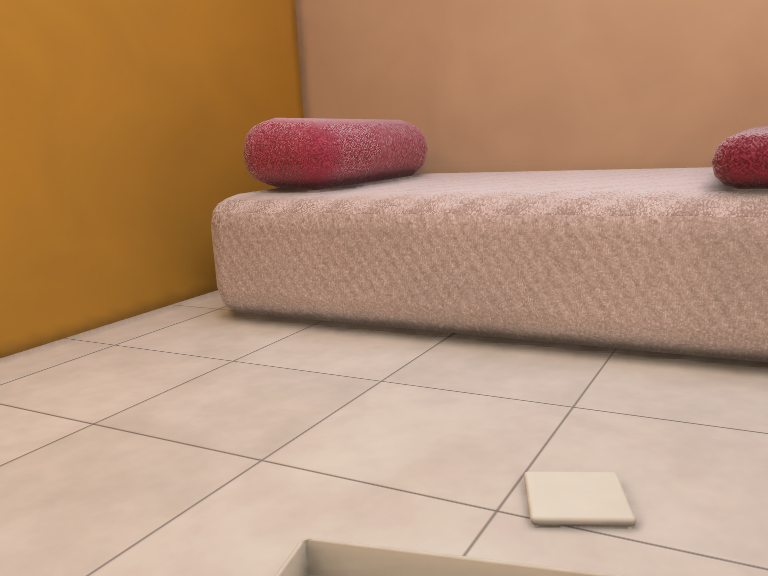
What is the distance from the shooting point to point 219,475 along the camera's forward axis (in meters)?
1.011

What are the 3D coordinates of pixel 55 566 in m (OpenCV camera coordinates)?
(-0.369, 0.313, 0.812)

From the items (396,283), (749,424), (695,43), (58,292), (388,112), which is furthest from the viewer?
(388,112)

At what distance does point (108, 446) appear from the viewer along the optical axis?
1.129 meters

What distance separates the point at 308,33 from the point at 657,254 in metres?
1.652

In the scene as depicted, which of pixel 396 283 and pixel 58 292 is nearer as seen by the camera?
pixel 396 283

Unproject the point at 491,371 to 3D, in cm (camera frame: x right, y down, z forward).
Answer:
(20.5, 15.9, 137.8)

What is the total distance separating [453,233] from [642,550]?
2.781 ft

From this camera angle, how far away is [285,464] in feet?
3.391

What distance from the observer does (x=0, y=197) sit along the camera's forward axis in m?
1.622

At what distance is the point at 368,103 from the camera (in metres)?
2.477

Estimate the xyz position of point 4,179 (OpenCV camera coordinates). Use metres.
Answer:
(-0.856, -0.245, 1.628)

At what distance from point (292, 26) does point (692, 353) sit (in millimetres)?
1800

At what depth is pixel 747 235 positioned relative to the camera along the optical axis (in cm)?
125.2

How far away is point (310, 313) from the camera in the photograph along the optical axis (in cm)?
176.5

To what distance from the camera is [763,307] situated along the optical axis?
1262mm

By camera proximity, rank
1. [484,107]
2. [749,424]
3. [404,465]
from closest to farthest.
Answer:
[404,465] < [749,424] < [484,107]

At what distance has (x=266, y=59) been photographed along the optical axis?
2.412 m

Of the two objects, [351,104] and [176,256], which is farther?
[351,104]

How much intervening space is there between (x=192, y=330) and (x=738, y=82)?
1.575 metres

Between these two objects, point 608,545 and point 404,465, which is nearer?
point 608,545

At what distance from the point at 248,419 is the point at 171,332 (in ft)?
2.178

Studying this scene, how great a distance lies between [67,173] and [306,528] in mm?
1270
